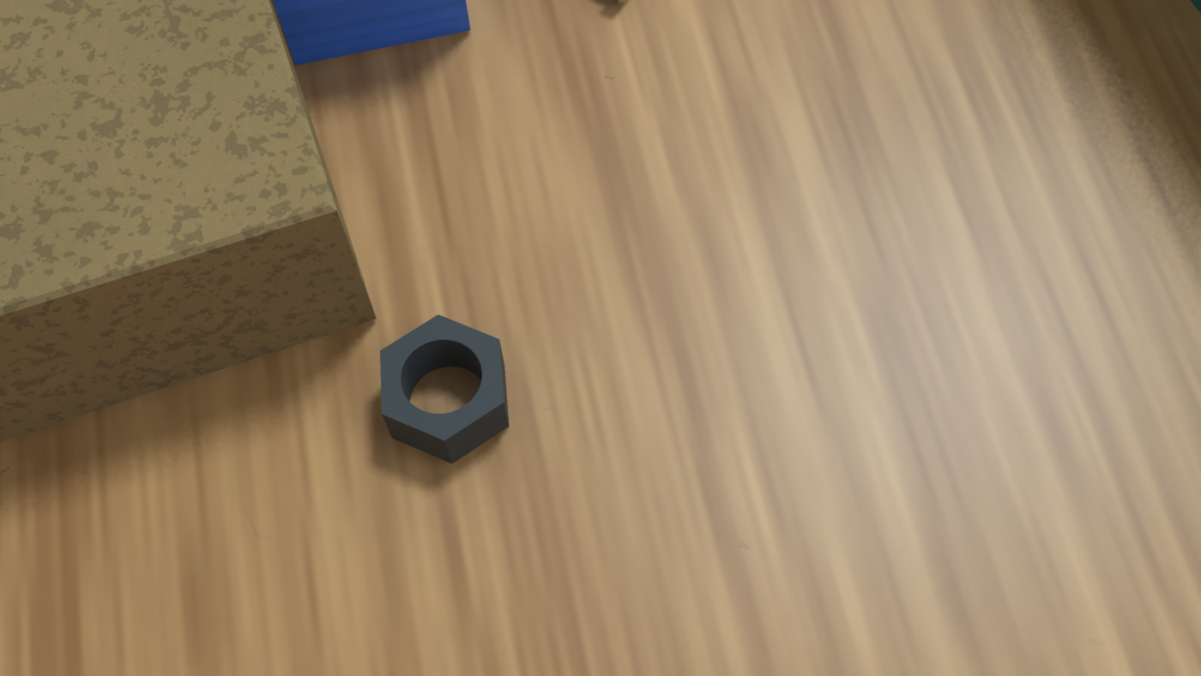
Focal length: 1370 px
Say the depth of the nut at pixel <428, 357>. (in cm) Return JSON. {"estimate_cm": 22.5}
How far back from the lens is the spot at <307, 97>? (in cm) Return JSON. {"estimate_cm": 25.5}
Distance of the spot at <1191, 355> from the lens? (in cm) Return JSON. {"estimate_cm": 22.8}
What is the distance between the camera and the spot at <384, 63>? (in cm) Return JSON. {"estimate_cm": 25.9}
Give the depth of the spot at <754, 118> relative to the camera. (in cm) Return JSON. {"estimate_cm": 25.1}
